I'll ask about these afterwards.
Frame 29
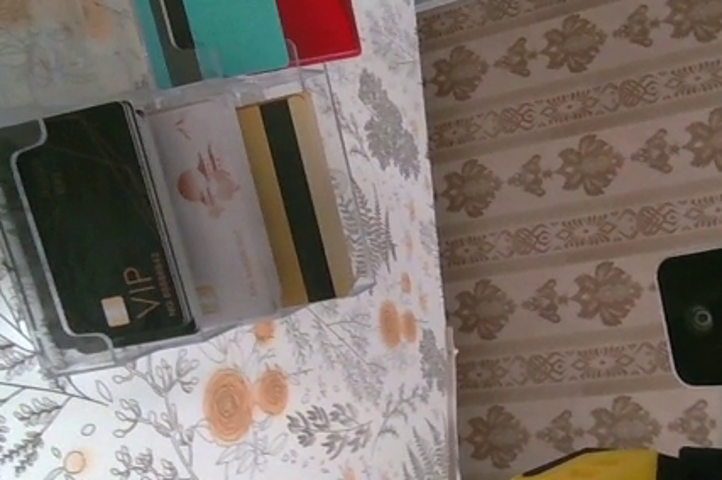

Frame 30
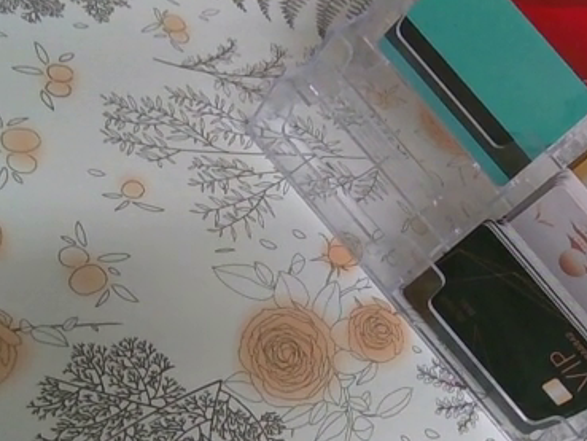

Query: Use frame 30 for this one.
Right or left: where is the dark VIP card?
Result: right
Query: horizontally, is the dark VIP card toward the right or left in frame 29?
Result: left
